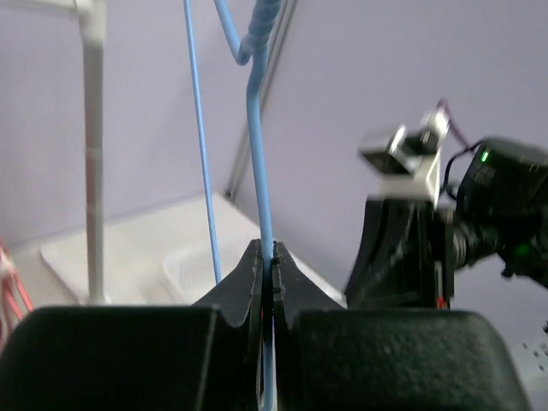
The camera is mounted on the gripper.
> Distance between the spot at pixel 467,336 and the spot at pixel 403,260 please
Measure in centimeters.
Close to 25.1 cm.
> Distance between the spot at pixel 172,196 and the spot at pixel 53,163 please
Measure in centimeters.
Close to 34.9 cm.
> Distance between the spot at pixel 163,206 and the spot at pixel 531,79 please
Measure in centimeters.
Close to 89.4 cm.
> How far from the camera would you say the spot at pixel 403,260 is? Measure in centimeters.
Looks like 26.7 cm.
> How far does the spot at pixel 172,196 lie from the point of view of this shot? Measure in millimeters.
959 mm from the camera.
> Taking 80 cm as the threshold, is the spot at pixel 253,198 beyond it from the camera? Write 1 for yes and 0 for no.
1
